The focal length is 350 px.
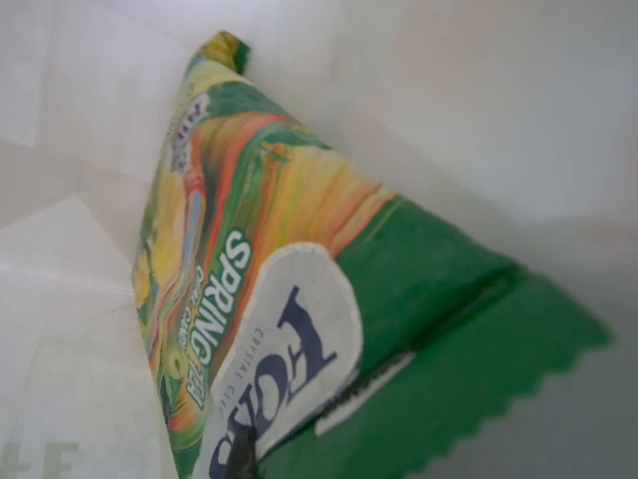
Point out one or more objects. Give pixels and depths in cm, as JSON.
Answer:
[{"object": "green packet", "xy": [294, 212], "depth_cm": 8.4}]

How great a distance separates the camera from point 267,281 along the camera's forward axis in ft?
0.285

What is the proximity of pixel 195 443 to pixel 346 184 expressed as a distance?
0.279 ft

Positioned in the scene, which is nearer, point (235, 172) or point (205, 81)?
point (235, 172)

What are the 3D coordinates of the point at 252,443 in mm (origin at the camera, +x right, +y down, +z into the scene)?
(-16, 44, 78)

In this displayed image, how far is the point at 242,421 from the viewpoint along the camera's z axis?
0.283 ft

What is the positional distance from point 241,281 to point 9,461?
115mm

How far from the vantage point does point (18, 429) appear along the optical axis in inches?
4.63

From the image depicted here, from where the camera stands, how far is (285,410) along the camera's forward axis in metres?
0.076

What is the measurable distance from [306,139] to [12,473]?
15.1 cm

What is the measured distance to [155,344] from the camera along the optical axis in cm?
13.8

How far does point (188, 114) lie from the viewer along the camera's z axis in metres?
0.131

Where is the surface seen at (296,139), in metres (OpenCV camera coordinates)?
(-0.007, -0.024, 0.091)

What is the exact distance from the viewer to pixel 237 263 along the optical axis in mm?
96

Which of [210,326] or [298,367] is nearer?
[298,367]

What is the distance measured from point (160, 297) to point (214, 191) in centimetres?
6.0

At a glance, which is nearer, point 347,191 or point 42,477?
point 347,191

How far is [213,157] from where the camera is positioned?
0.111 m
